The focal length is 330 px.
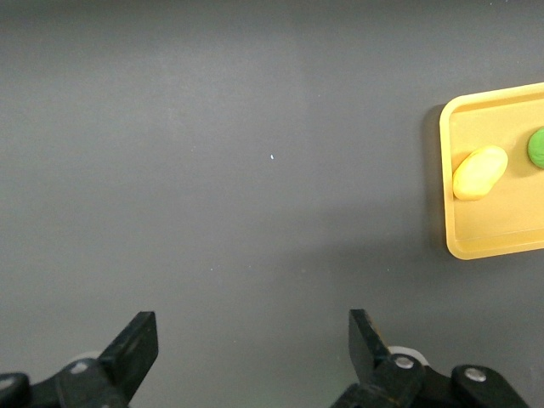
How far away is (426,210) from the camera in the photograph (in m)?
0.55

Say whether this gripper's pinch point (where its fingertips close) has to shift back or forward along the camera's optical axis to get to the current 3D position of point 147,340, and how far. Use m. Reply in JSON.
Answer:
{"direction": "back", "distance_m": 0.024}

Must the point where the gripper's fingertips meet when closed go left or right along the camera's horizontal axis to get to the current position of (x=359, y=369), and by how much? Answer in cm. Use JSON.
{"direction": "right", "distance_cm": 4.4}

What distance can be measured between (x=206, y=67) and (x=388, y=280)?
465 mm

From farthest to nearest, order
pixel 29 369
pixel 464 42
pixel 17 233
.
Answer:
pixel 29 369 → pixel 17 233 → pixel 464 42

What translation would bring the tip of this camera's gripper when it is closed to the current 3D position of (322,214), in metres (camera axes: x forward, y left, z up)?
(0.390, -0.091, 0.051)

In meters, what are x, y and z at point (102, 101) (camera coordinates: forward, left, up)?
(0.519, 0.273, 0.168)

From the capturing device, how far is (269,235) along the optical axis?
561mm

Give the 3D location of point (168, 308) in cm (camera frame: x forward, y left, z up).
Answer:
(58.5, 18.9, -17.9)

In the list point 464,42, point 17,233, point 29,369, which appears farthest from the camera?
point 29,369

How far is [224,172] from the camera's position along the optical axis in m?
0.54

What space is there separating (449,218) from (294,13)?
0.40 meters

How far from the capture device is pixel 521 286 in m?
0.58

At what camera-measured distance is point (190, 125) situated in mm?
526

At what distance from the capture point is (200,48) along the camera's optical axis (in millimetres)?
505

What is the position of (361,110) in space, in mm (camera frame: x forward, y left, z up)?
(523, -138, 154)

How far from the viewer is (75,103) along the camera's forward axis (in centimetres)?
51.9

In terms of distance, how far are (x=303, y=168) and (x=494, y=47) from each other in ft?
1.14

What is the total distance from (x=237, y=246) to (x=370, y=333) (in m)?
0.45

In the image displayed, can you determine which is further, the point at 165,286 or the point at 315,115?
the point at 165,286

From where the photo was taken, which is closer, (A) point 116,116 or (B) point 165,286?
(A) point 116,116

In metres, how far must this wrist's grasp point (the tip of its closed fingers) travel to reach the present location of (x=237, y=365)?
0.50

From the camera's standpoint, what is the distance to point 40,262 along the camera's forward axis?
568mm

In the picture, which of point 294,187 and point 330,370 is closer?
point 294,187

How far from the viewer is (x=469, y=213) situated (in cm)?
54.7

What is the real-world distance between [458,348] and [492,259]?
0.18 metres

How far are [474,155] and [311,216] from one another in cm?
26.4
